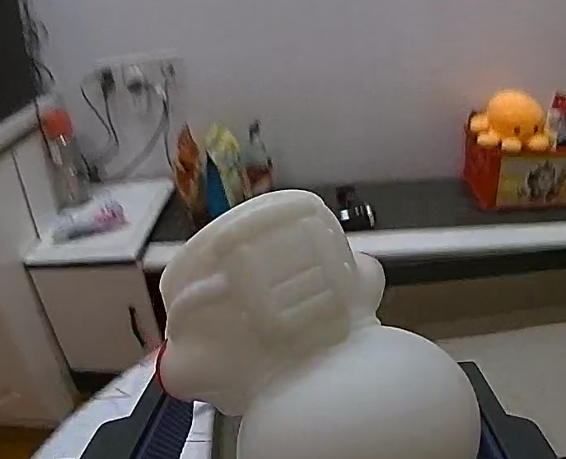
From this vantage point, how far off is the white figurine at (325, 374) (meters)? 0.080
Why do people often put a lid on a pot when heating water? The lid traps heat, so the water boils faster and uses less energy.
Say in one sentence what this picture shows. A glossy white figure is held up close to the camera in a room with a plain wall, a dark counter and various household items behind it.
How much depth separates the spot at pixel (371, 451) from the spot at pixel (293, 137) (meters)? 1.266
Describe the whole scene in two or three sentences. A smooth white figure fills the lower middle of the view, with dark gripper parts visible on either side of it. Behind it, a dark counter along a pale wall holds colorful packets, a bottle and a red box with an orange toy on top. On the left there is a white cabinet with a bottle on it, below wall sockets with cables plugged in.
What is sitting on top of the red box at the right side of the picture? An orange octopus plush toy
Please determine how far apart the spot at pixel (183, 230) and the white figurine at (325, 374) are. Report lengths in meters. 1.155
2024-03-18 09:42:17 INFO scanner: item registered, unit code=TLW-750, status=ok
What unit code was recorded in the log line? TLW-750
